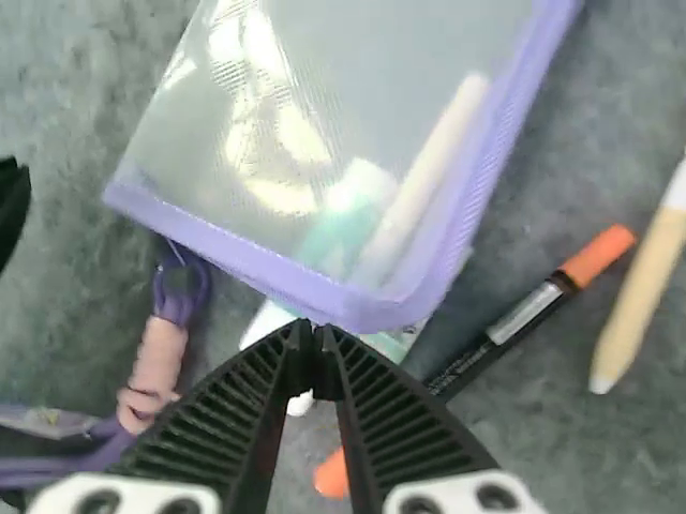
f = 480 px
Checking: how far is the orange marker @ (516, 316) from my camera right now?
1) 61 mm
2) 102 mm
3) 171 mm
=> 3) 171 mm
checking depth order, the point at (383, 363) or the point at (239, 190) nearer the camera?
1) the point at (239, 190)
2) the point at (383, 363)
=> 2) the point at (383, 363)
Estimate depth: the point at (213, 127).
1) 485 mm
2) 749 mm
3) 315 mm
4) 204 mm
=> 4) 204 mm
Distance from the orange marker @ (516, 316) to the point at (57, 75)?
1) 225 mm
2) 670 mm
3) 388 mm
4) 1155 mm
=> 1) 225 mm
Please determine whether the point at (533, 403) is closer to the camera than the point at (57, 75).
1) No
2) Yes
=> 2) Yes
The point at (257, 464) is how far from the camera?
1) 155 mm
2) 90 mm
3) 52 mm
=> 2) 90 mm
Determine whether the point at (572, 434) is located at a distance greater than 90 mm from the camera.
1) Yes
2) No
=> 1) Yes
